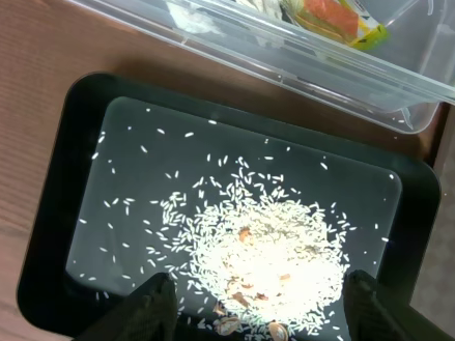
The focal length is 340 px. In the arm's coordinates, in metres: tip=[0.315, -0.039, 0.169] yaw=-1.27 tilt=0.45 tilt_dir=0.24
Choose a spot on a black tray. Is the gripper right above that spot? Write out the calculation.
Black tray: pixel (59, 306)
Going straight down, the gripper lands at: (248, 210)
Error right in the picture ≈ -0.148 m
Error up in the picture ≈ -0.076 m
Picture right, in the arm's axes = (cos(yaw), sin(yaw)) = (cos(-1.27), sin(-1.27)) = (0.296, -0.955)
Picture up, in the arm's axes = (-sin(yaw), cos(yaw)) = (0.955, 0.296)
Move = error right × picture right + error up × picture up = -0.148 × (0.296, -0.955) + (-0.076) × (0.955, 0.296) = (-0.116, 0.119) m
New position = tip + move = (0.315, -0.039) + (-0.116, 0.119) = (0.199, 0.080) m
Distance to move = √((-0.116)² + 0.119²) = 0.166 m
Lined up (within 0.02 m)? 0.166 ≥ 0.02, so no
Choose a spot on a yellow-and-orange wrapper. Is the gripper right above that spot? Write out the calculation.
Yellow-and-orange wrapper: pixel (321, 5)
Going straight down, the gripper lands at: (248, 210)
Error right in the picture ≈ 0.054 m
Error up in the picture ≈ 0.157 m
Picture right, in the arm's axes = (cos(yaw), sin(yaw)) = (cos(-1.27), sin(-1.27)) = (0.296, -0.955)
Picture up, in the arm's axes = (-sin(yaw), cos(yaw)) = (0.955, 0.296)
Move = error right × picture right + error up × picture up = 0.054 × (0.296, -0.955) + 0.157 × (0.955, 0.296) = (0.166, -0.005) m
New position = tip + move = (0.315, -0.039) + (0.166, -0.005) = (0.481, -0.044) m
Distance to move = √(0.166² + (-0.005)²) = 0.166 m
Lined up (within 0.02 m)? 0.166 ≥ 0.02, so no
